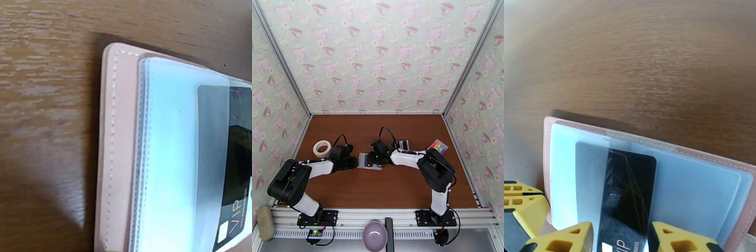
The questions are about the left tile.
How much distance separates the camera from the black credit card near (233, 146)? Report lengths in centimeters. 12.7 centimeters
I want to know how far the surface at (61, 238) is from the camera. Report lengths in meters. 0.081 meters
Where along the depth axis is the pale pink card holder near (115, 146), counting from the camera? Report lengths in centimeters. 8.8 centimeters
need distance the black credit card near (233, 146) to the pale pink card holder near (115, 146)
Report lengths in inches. 2.8 inches
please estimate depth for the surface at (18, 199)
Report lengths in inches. 2.8 inches
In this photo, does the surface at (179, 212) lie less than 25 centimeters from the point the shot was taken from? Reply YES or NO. YES
